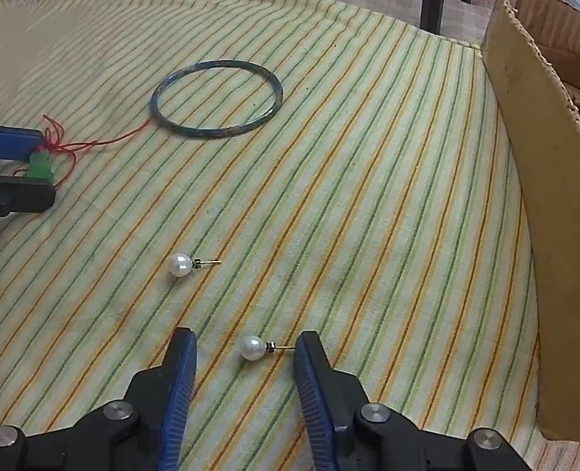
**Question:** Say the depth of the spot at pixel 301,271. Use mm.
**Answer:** The spot at pixel 301,271 sits about 141 mm away.

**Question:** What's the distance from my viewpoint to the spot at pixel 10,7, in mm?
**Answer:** Roughly 292 mm from the viewpoint.

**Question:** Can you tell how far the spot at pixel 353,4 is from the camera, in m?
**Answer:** I'd say 0.270 m.

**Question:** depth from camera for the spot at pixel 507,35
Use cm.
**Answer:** The spot at pixel 507,35 sits about 16.4 cm away.

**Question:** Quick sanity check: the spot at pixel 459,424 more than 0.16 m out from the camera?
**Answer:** no

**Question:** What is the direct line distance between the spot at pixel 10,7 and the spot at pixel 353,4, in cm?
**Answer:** Straight line: 37.4 cm.

